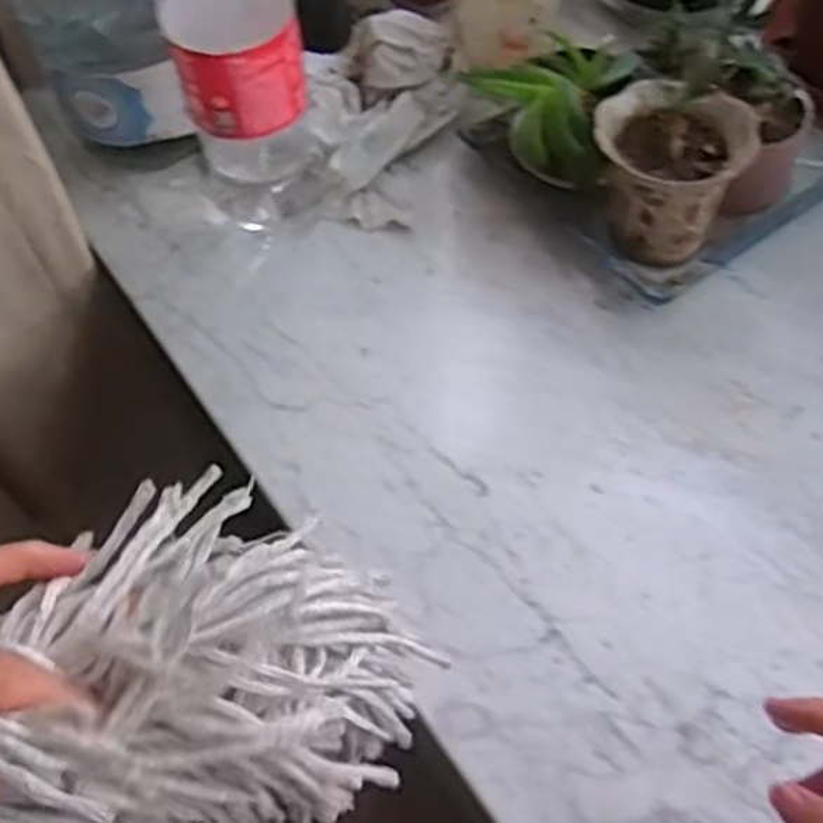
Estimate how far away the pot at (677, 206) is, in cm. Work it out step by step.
Edges: (669, 79), (669, 266)
Physical span ~ 14.1 cm
Span in pixels = 266 - 79 = 187 px
Focal length ~ 930 px
Depth = focal length * physical span / span in pixels = 930 * 14.1 / 187 = 70.1 cm
